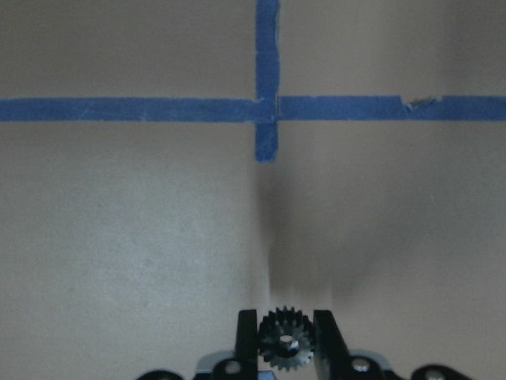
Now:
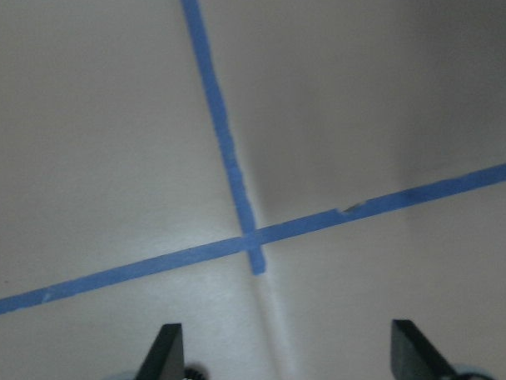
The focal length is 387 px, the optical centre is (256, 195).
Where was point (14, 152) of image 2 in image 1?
out of view
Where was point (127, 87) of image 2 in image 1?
out of view
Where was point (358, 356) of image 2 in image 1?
[427, 310]
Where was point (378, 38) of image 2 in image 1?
out of view
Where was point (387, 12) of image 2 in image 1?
out of view
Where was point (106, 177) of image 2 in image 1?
out of view
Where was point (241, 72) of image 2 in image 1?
out of view
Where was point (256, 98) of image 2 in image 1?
out of view
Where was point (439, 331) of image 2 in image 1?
out of view
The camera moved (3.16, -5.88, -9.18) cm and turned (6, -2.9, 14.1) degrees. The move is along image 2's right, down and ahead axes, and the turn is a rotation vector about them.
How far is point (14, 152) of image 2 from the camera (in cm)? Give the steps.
Same point in image 1: out of view, so can't triangulate
Depth by eye ≈ 25.7 cm
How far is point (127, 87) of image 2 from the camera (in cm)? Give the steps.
Same point in image 1: out of view, so can't triangulate
Depth by eye ≈ 24.6 cm
